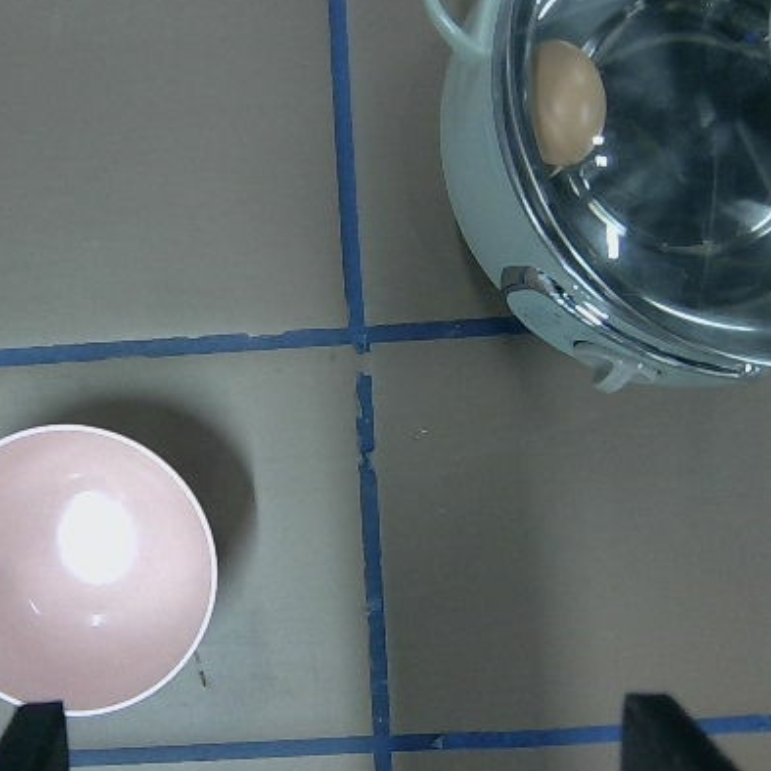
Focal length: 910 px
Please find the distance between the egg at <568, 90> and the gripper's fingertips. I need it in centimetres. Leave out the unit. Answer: 35.8
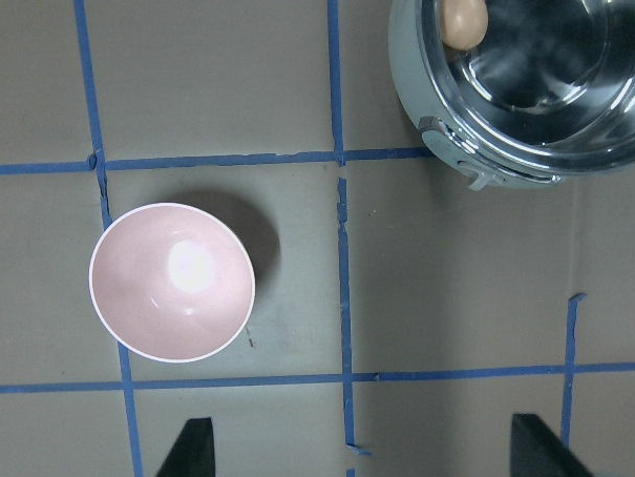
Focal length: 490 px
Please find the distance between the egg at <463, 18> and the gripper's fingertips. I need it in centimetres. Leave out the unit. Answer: 34.9
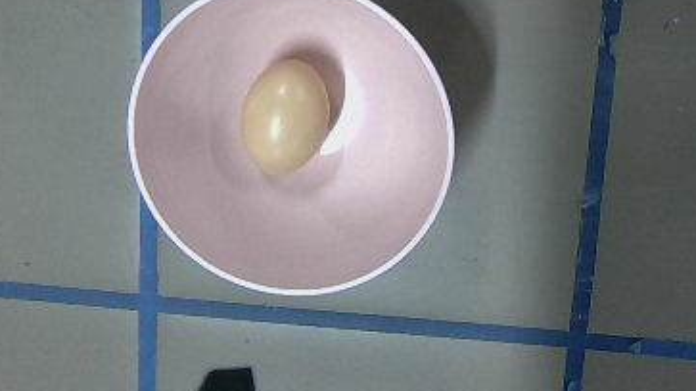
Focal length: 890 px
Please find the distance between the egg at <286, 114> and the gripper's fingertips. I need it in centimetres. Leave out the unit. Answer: 28.8
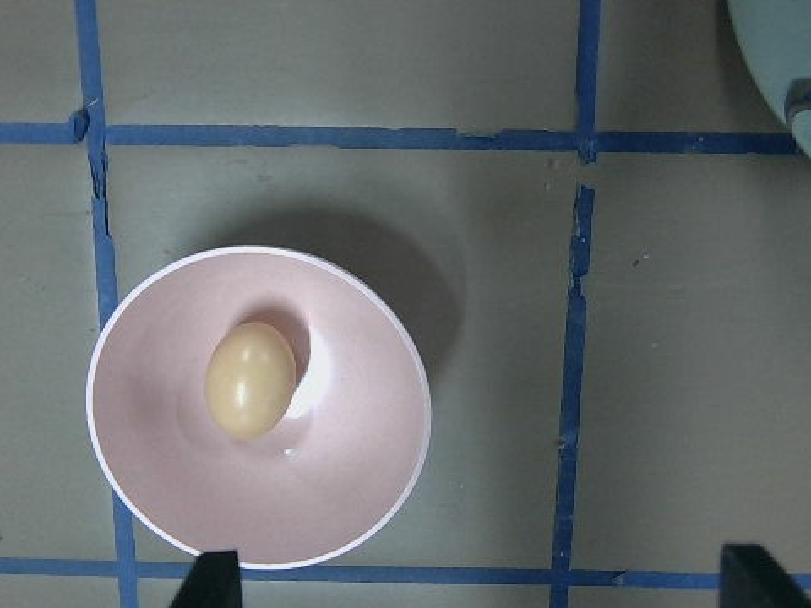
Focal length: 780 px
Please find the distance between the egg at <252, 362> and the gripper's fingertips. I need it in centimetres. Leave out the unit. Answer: 22.7
